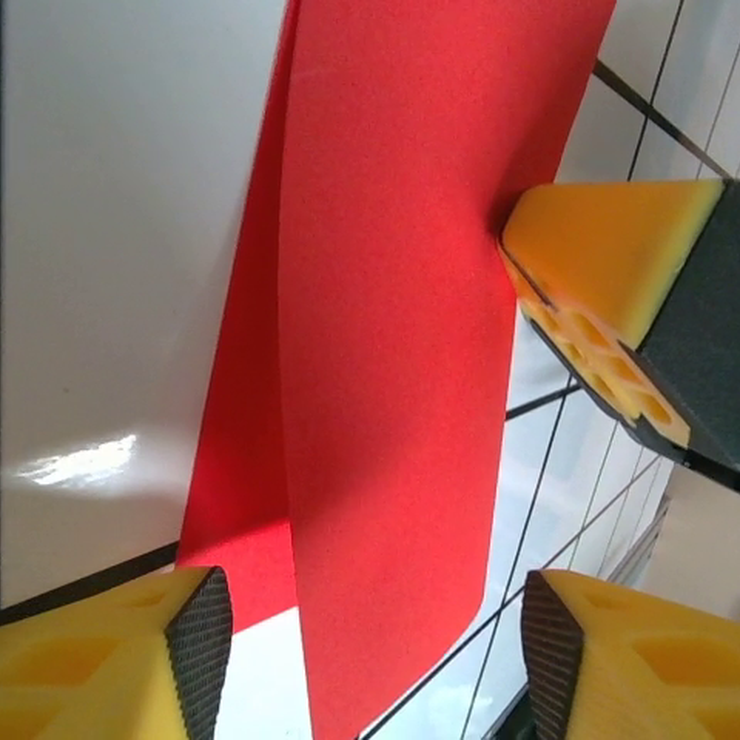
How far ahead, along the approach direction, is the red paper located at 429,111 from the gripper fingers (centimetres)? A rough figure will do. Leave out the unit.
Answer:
5
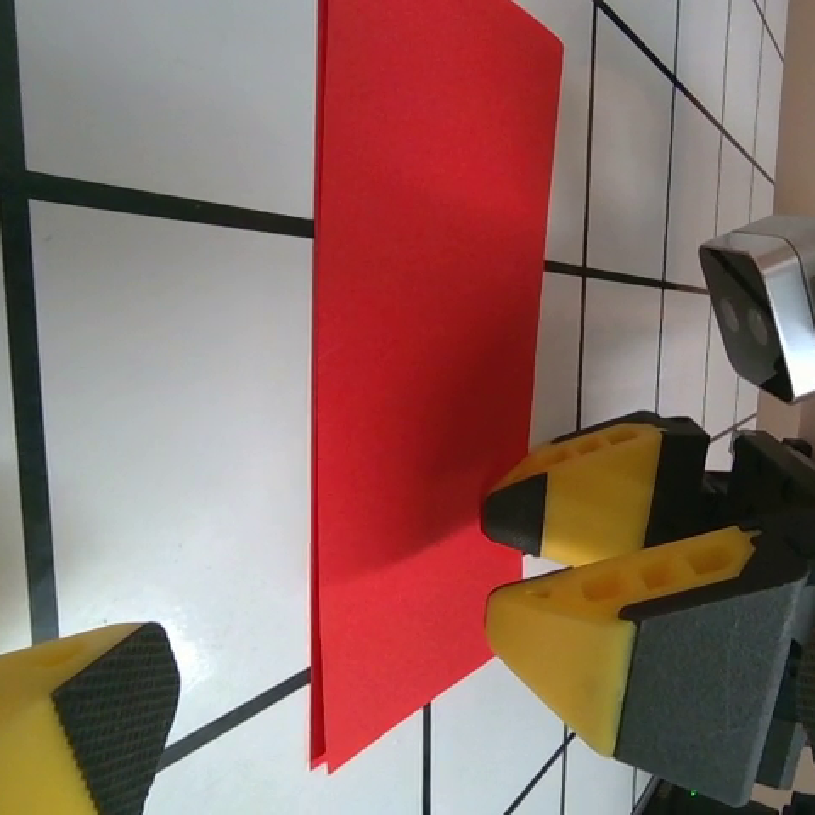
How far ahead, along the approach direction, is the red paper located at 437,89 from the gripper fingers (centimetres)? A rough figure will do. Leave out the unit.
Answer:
12
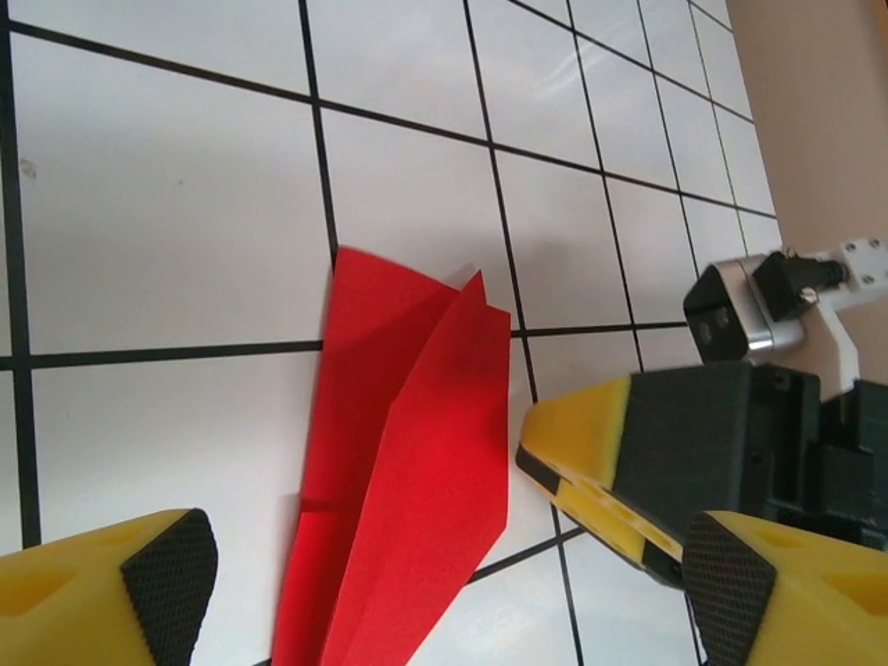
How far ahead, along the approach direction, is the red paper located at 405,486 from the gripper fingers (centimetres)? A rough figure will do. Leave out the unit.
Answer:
10
